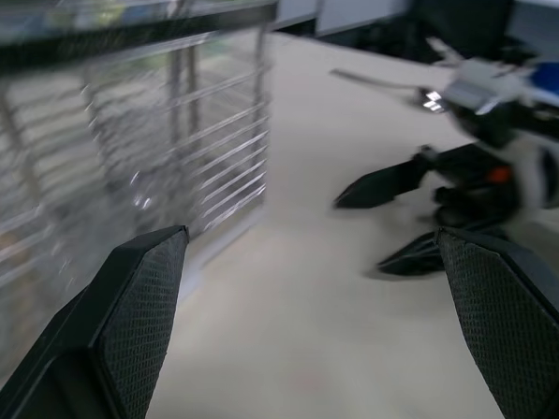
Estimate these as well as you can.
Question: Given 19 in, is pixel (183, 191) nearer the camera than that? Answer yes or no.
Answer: Yes.

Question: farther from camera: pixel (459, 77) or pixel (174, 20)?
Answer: Pixel (459, 77).

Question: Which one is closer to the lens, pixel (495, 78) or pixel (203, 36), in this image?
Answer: Pixel (203, 36).

